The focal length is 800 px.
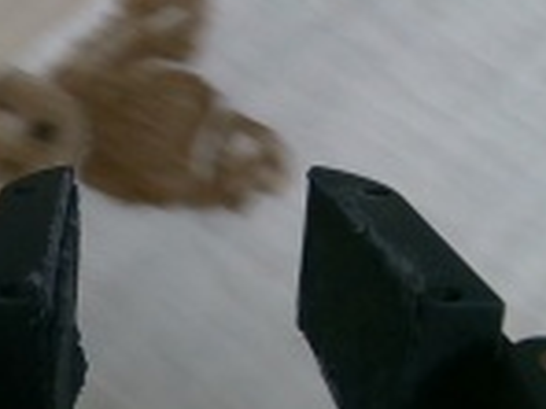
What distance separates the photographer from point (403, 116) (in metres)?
0.19

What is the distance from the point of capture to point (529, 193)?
18.3 centimetres

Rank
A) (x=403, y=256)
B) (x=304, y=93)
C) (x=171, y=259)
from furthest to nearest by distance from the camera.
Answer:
(x=304, y=93) > (x=171, y=259) > (x=403, y=256)

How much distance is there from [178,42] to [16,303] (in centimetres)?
12.6

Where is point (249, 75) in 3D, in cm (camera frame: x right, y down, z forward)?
(-0.6, -3.0, 18.7)

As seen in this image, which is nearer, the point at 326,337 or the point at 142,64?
the point at 326,337

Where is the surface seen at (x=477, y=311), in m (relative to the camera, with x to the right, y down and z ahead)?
(0.018, 0.010, 0.078)

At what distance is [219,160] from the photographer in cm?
17.6

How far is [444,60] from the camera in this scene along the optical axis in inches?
7.72

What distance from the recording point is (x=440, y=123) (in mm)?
188

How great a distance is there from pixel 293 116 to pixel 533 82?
0.06 m

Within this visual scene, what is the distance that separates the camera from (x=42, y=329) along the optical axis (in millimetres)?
73

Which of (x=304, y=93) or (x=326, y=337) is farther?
(x=304, y=93)

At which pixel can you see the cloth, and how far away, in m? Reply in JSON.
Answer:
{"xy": [540, 112], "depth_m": 0.193}

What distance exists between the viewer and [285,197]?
174 mm

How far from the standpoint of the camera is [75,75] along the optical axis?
180mm

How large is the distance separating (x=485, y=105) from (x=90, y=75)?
0.09 m

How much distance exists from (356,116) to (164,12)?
52 millimetres
